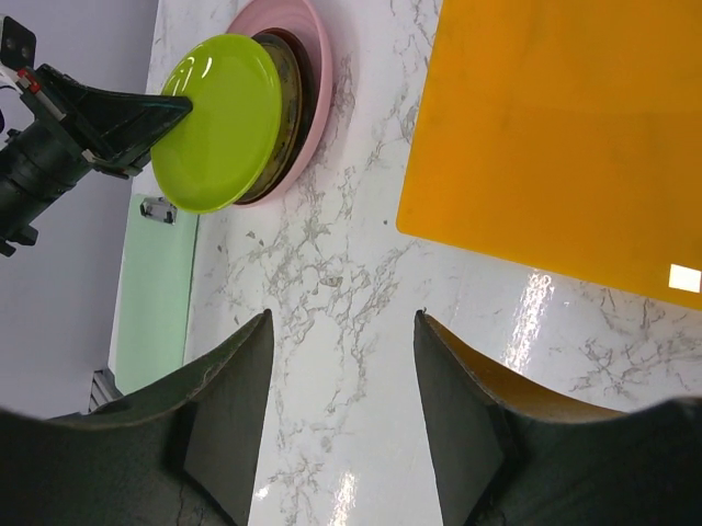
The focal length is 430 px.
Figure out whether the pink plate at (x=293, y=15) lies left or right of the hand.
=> left
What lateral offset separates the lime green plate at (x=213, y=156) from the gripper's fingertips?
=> 0.116 m left
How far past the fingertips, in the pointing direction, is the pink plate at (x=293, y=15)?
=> about 0.338 m
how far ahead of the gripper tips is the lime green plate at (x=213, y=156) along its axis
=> about 0.238 m
